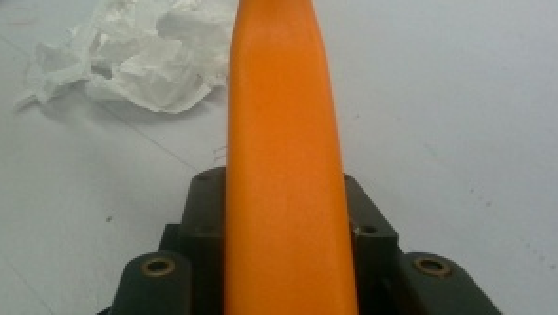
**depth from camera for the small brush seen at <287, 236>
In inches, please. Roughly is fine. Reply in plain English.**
The distance between the lens and the small brush seen at <287, 236> is 3 inches.

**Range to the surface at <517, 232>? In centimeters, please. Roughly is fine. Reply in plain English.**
The camera is separated from the surface at <517, 232> by 19 centimeters.

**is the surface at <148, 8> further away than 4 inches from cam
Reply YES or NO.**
YES

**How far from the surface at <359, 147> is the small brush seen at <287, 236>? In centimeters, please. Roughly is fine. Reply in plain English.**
The Euclidean distance from the small brush seen at <287, 236> to the surface at <359, 147> measures 16 centimeters.

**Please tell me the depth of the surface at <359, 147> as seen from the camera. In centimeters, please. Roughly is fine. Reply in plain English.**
The distance from the camera to the surface at <359, 147> is 22 centimeters.

